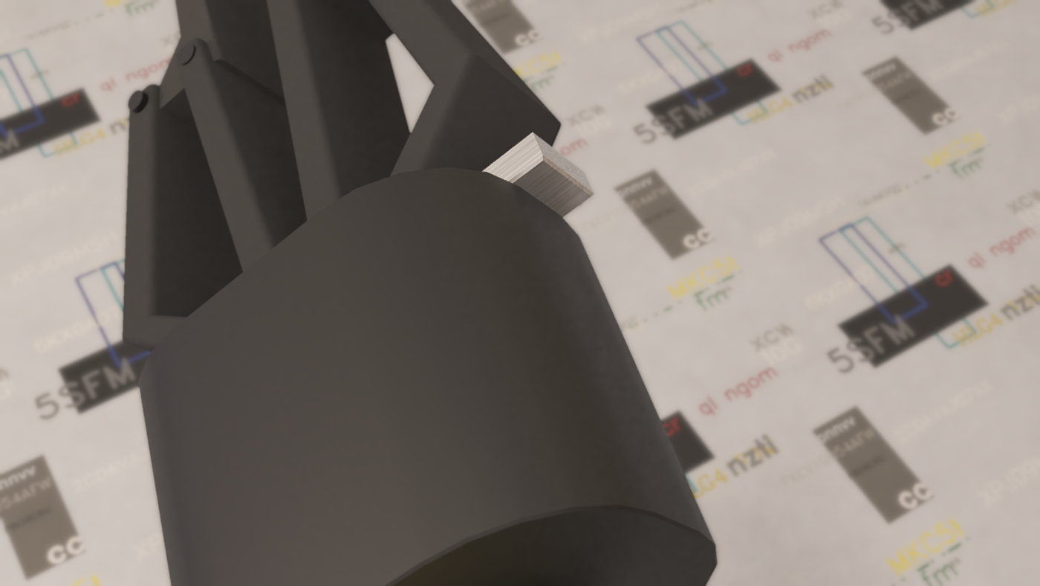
Prompt: If you measured straight from point (x=497, y=39) to point (x=342, y=61) with a ruler, what would you get? A rough figure will do. Answer in a sentence.
Response: I'd say 126 cm.

Prompt: If you measured straight from point (x=605, y=580) to point (x=351, y=143) with a ruler, what would you get? A rough figure will do. Answer in a sentence.
Response: I'd say 9 cm.

Prompt: If you measured straight from point (x=914, y=403) to point (x=582, y=579) with a ruler, what would you get? A rough figure will do. Answer in a sentence.
Response: I'd say 110 cm.

Prompt: Could you check if point (x=914, y=403) is closer to the camera than 70 cm?
Response: No.

